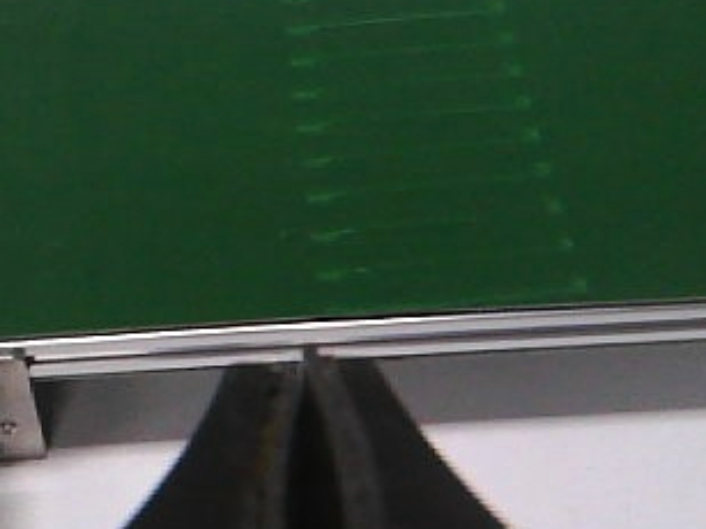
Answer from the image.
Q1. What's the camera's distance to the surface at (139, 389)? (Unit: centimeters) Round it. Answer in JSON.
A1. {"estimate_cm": 39}

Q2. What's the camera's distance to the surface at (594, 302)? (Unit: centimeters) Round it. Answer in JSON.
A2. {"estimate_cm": 34}

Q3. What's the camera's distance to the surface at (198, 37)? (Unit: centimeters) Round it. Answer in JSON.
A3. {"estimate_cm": 39}

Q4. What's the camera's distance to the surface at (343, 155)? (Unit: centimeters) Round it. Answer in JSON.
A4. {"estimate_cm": 37}

